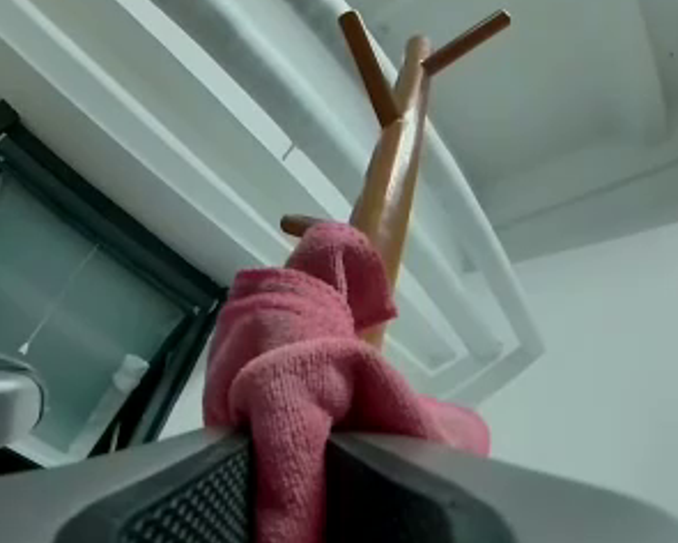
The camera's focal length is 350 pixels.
The distance from the camera to point x=37, y=187 is 729 mm.
Taking depth into account, the pole at x=394, y=169 and the cloth at x=302, y=360 are 140 mm apart.
Between the pole at x=394, y=169 and the cloth at x=302, y=360, the lens is nearest to the cloth.
Comparing point x=467, y=3 and point x=122, y=164, the more distant object is point x=467, y=3.
The camera sees point x=426, y=383 at a depth of 1689 mm.
The Euclidean distance from point x=1, y=148 to point x=37, y=187 measures 149 mm.
Of point x=575, y=8 and point x=1, y=148, the more distant from the viewpoint is point x=575, y=8.
In this image, the depth of point x=316, y=205 is roughly 1054 mm.
